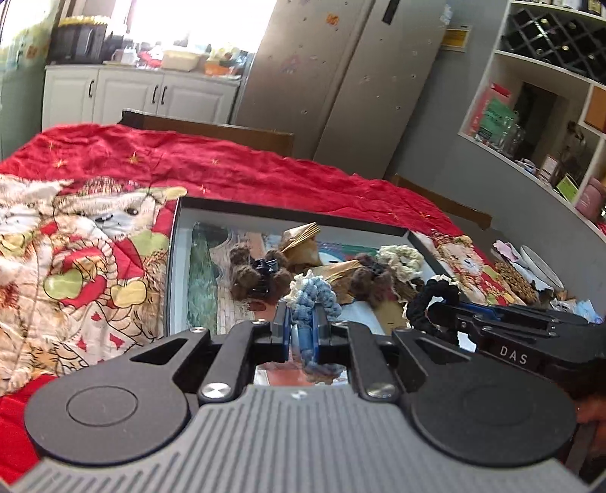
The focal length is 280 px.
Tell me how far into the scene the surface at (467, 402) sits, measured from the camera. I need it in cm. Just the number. 4.9
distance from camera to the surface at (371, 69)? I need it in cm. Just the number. 121.1
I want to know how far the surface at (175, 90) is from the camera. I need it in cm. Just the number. 136.1
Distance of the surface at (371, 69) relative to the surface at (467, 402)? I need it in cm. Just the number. 151.0
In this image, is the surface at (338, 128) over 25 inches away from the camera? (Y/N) Y
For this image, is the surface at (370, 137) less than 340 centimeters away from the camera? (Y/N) Y
